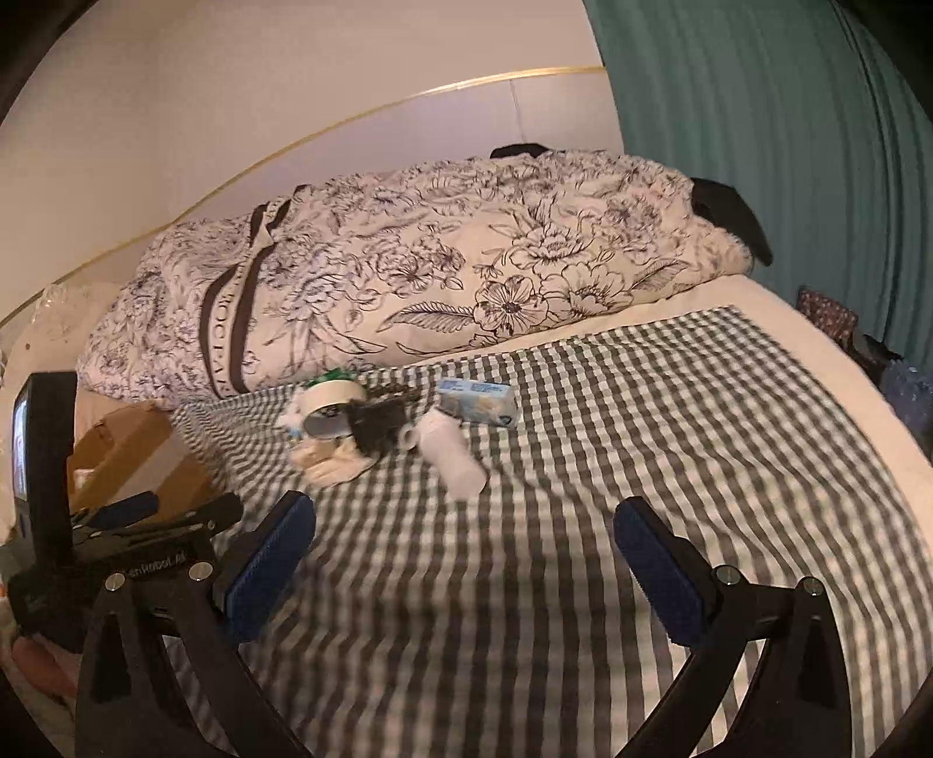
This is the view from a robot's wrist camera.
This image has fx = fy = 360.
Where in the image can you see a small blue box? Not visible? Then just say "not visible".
478,402

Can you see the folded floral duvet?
Yep

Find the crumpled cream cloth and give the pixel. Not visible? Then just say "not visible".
332,460

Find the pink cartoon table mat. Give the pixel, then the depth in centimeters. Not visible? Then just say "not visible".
not visible

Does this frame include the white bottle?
Yep

